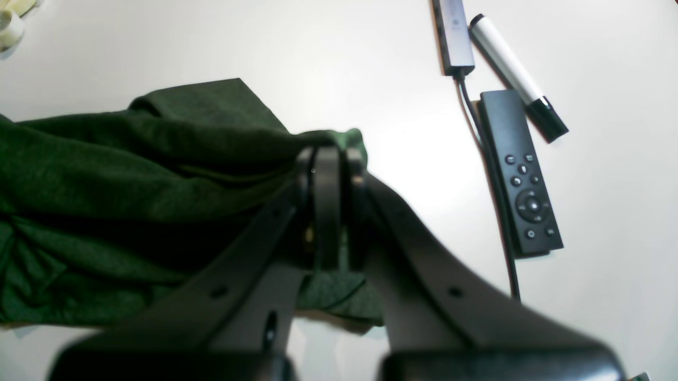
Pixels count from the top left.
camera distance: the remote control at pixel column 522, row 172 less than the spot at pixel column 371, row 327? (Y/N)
N

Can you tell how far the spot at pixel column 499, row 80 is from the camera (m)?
~0.294 m

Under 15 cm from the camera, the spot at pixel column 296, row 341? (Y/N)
N

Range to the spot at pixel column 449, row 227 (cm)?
~25.2 cm

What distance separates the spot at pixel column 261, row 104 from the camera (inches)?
~10.0 in

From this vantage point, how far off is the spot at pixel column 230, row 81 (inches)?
~10.0 in

